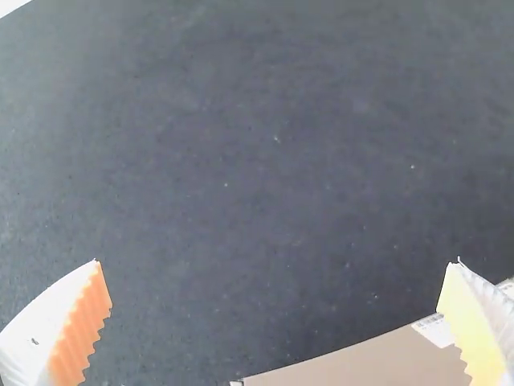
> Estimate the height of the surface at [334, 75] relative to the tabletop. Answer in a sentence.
Relative to the tabletop, the height of the surface at [334, 75] is 0.000 m.
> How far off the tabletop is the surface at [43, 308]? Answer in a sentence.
Relative to the tabletop, the height of the surface at [43, 308] is 0.221 m.
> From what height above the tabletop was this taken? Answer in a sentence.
The camera is 0.319 m above the tabletop.
